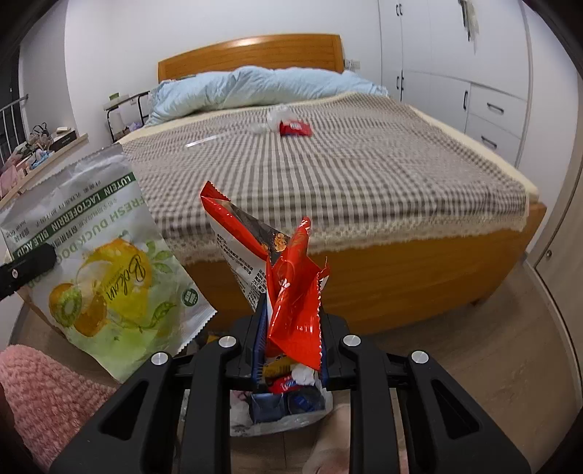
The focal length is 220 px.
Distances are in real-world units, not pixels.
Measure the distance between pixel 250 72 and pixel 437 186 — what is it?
103.1cm

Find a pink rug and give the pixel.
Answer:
(44, 394)

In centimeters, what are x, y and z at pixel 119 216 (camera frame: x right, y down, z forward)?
(-12.7, -1.9, 13.2)

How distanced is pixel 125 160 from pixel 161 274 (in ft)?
0.325

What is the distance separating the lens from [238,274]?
0.136m

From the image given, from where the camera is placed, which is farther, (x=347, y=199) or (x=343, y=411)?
(x=343, y=411)

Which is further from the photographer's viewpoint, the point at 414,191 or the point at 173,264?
the point at 414,191

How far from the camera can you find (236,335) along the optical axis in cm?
8.3

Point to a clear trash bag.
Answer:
(281, 405)

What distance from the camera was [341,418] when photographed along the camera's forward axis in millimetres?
372

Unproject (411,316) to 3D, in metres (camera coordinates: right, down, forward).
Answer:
(0.295, 0.183, 0.469)

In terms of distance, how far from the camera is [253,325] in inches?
3.49

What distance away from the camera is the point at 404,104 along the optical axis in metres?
0.680

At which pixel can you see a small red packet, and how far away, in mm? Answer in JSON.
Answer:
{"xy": [296, 128], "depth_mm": 480}

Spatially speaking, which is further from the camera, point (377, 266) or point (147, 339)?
point (377, 266)

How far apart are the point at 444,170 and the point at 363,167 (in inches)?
6.26

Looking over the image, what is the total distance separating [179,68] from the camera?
4.780 feet

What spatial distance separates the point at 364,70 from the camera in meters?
1.669

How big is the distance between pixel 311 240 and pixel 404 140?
0.367 m

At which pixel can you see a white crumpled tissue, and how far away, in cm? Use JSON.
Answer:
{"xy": [279, 113], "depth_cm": 50.1}

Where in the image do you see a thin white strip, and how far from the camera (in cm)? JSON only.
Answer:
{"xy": [200, 141], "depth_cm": 51.2}

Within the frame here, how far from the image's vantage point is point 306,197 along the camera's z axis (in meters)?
0.267

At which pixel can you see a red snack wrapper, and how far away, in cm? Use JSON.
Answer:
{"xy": [288, 288], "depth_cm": 9.4}
